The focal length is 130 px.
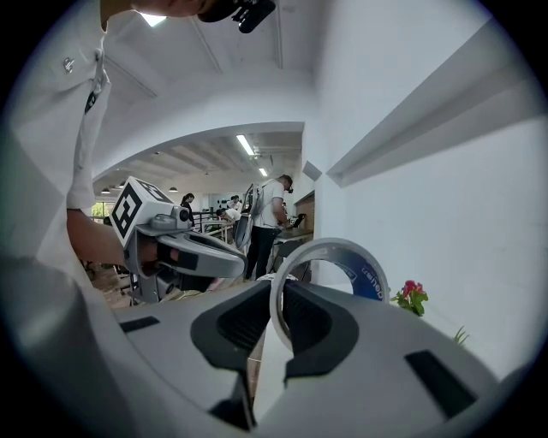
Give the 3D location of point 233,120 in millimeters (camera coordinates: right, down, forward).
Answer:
(-528, -1190, 1298)

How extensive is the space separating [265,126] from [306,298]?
5.656 ft

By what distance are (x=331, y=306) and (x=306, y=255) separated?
0.174 feet

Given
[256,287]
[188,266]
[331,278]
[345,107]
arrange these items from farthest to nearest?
1. [331,278]
2. [345,107]
3. [188,266]
4. [256,287]

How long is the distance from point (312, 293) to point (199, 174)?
19.507 feet

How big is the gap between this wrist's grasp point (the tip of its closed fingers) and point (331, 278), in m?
1.326

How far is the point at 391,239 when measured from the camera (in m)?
0.535

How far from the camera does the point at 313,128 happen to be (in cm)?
121.9

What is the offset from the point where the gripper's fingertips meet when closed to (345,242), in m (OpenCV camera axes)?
(0.069, -0.031, 0.003)

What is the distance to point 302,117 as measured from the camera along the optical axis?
1235 millimetres

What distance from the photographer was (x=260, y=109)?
1271 mm

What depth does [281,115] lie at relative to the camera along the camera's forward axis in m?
1.254

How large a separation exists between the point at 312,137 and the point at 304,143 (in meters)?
0.152

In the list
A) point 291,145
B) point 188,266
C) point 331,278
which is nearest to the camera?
point 188,266

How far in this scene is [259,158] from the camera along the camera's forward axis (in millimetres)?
3997

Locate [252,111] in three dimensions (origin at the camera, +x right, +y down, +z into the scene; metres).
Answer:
(-0.299, -1.285, 1.279)

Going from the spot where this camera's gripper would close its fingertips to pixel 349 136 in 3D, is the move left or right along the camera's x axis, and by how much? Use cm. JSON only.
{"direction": "right", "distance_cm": 44.7}

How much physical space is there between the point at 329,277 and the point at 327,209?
688 mm

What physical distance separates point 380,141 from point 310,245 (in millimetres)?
752

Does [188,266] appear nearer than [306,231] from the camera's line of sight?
Yes

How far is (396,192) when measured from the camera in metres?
0.492

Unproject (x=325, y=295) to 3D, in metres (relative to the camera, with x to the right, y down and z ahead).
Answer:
(0.032, 0.051, 0.075)

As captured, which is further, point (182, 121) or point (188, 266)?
point (182, 121)

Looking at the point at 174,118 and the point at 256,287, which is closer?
the point at 256,287

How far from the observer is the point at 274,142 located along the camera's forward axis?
2915 mm

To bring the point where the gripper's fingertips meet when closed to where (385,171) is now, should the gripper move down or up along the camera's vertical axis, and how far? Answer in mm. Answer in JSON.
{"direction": "up", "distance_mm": 304}

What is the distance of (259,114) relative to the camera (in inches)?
50.12
